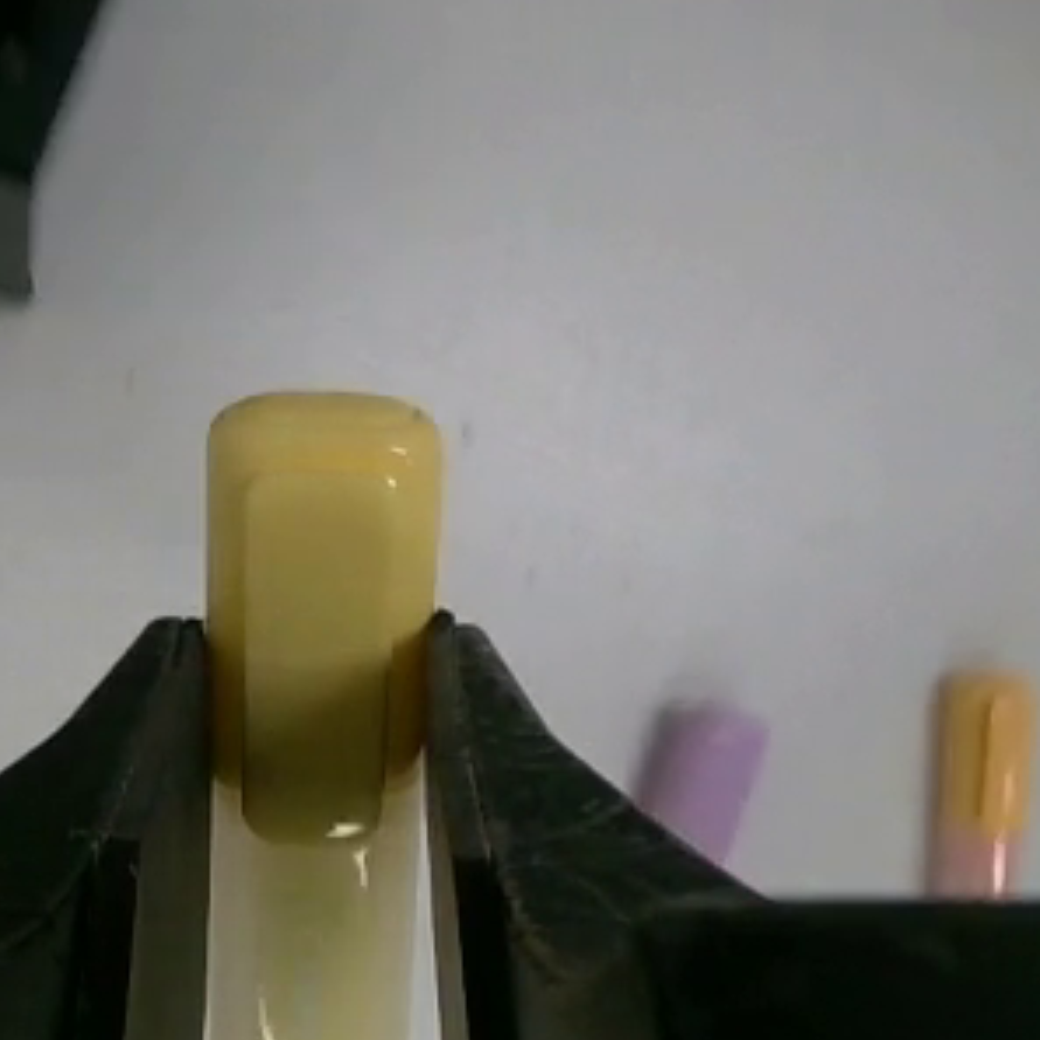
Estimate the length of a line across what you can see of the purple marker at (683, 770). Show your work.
Actual size ≈ 3.0 cm
Opposite edges: (646, 756), (748, 794)
Size in pixels = sqrt((748 - 646)^2 + (794 - 756)^2) = 109 px
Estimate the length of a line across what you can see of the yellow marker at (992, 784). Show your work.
Actual size ≈ 2.4 cm
Opposite edges: (941, 782), (1029, 787)
Size in pixels = sqrt((1029 - 941)^2 + (787 - 782)^2) = 88 px
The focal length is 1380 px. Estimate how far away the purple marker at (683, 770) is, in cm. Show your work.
Depth = focal length * actual size / size in pixels = 1380 * 3.0 / 109 = 38.0 cm
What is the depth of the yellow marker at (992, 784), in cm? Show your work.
Depth = focal length * actual size / size in pixels = 1380 * 2.4 / 88 = 37.6 cm
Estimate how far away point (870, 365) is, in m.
0.39
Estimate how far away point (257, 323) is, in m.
0.35
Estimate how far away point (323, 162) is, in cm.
35.2
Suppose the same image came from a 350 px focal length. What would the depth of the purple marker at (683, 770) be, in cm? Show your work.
Depth = focal length * actual size / size in pixels = 350 * 3.0 / 109 = 9.6 cm
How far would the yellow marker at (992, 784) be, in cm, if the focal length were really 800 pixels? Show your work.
Depth = focal length * actual size / size in pixels = 800 * 2.4 / 88 = 21.8 cm
